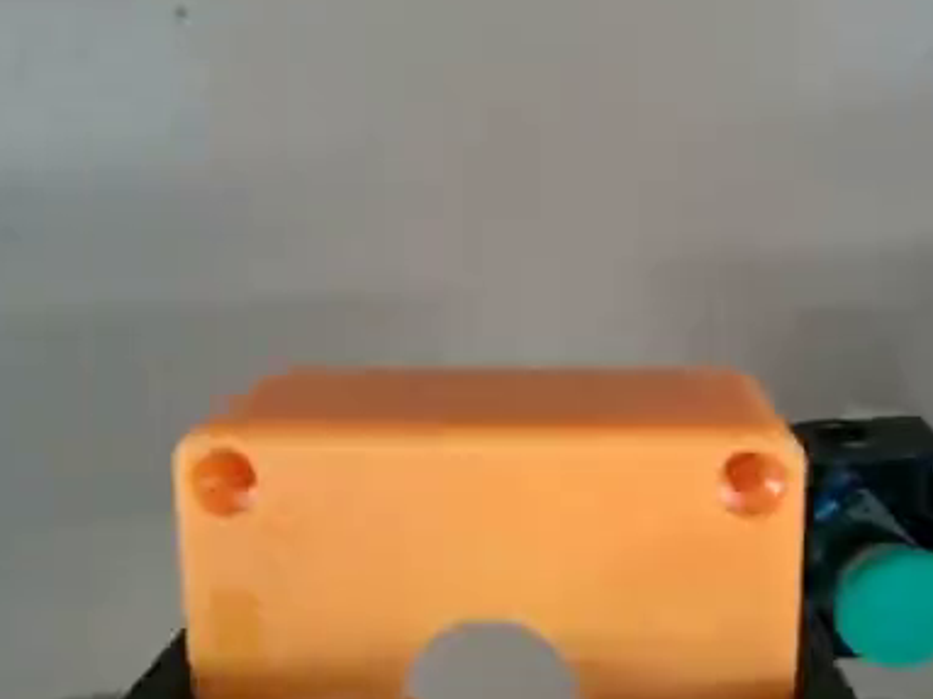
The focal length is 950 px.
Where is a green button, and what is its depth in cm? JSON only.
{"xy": [904, 602], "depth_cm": 27.2}
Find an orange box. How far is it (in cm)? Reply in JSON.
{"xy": [369, 510], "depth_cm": 11.4}
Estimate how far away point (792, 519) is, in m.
0.11
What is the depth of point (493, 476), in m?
0.11
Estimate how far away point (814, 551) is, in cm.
29.0
